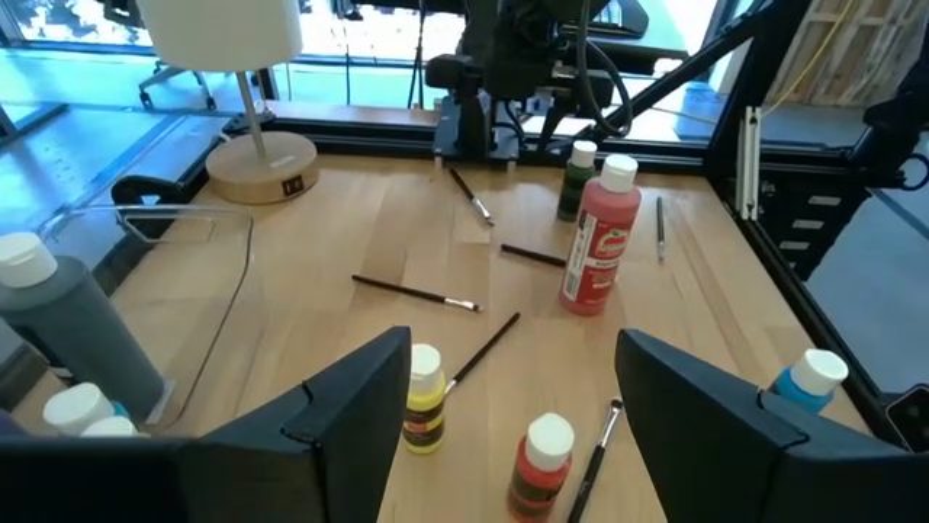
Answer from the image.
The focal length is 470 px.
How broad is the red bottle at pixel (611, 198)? Approx. 4.5 centimeters
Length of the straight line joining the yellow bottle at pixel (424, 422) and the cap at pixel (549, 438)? Approx. 9.9 centimeters
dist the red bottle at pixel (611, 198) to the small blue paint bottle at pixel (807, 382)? Approx. 19.5 centimeters
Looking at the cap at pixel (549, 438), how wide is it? Approx. 2.5 centimeters
